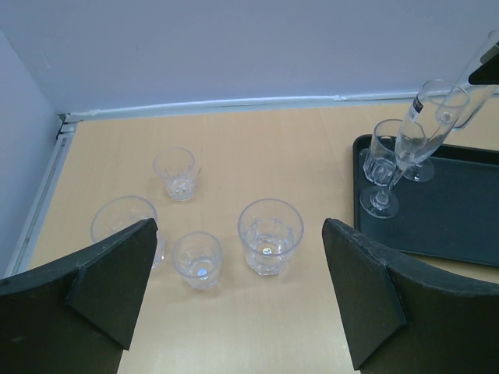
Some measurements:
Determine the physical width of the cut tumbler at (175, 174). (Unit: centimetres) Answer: ~5.2 centimetres.
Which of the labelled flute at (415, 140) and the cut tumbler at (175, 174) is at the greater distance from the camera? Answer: The cut tumbler.
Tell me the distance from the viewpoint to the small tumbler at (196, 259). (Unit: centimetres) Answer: ~43.7 centimetres.
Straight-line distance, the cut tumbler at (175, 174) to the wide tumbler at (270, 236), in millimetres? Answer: ~185 millimetres.
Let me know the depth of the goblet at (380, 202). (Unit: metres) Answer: ~0.505 metres.
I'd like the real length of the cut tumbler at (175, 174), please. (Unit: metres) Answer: ~0.085 metres.
